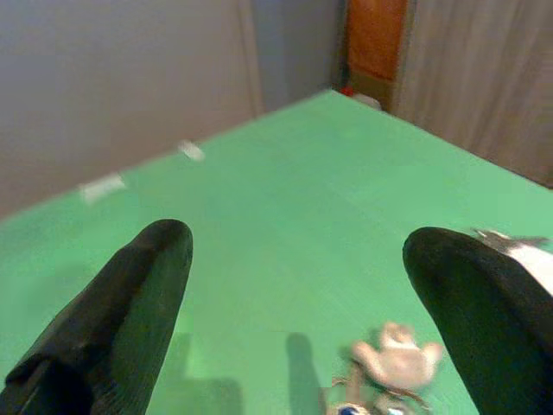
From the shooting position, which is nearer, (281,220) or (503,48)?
(281,220)

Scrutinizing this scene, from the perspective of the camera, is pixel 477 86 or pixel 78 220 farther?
pixel 477 86

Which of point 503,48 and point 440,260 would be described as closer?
point 440,260

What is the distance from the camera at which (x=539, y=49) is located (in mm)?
654

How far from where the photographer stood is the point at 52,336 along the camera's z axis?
57mm

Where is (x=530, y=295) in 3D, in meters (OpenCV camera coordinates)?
(0.046, 0.016, 0.064)

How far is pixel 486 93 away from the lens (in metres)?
0.76

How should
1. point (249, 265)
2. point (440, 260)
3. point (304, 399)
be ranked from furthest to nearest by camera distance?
point (249, 265), point (304, 399), point (440, 260)

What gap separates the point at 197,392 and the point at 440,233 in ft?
0.66

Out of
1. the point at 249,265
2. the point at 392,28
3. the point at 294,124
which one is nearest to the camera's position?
the point at 249,265

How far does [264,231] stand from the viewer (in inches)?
13.10

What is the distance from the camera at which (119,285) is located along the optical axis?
66 millimetres

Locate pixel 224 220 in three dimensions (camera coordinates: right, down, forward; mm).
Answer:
(-53, 12, 349)

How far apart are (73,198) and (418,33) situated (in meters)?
0.78

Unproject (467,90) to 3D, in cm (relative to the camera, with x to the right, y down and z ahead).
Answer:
(42.3, -26.5, 78.6)

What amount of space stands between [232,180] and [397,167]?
18.2 cm

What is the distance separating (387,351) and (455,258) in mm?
165

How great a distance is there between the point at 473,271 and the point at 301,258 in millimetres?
232

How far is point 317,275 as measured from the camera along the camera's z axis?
287mm

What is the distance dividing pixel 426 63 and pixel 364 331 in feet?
2.51

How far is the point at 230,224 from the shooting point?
345mm

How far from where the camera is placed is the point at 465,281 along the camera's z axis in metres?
0.08

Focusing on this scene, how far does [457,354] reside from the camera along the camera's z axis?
0.08 metres
